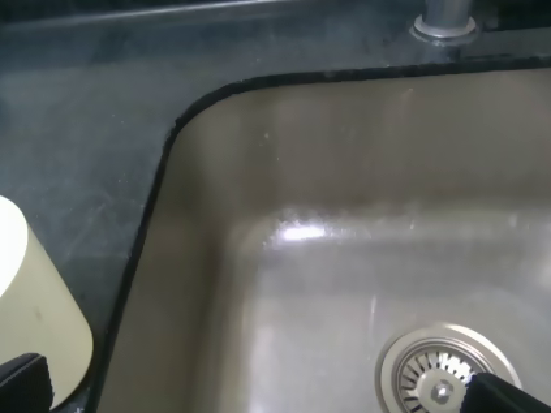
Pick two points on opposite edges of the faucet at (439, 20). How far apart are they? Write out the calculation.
True size ≈ 4.9 cm
Endpoints: (414, 20), (474, 20)
Apparent size = 474 - 414 = 60 px
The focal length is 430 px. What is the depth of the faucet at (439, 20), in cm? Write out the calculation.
Distance from the camera = focal length · true size / apparent size = 430 · 4.9 / 60 = 35.1 cm
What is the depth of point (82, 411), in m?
0.197
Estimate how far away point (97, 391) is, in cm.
20.6
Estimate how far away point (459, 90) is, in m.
0.355
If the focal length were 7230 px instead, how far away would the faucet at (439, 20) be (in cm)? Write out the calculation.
Distance from the camera = focal length · true size / apparent size = 7230 · 4.9 / 60 = 590.5 cm
